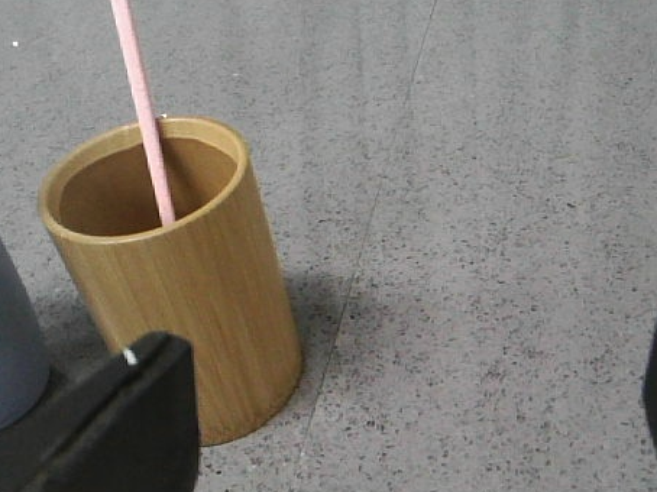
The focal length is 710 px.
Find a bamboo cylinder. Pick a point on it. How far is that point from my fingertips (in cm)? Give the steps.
Where the fingertips would meet: at (420, 378), depth ≈ 11.7 cm
Bamboo cylinder: at (198, 278), depth ≈ 27.3 cm
Ahead = object depth - fingertip depth = 27.3 - 11.7 = 15.6 cm
Right of the fingertips ≈ -8.1 cm
Down from the fingertips ≈ 0.5 cm
Straight-line distance = √(ahead² + right² + down²) = √(15.6² + (-8.1)² + 0.5²) = 17.6 cm
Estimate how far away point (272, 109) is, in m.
0.563
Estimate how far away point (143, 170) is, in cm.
32.3
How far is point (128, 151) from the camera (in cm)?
31.5
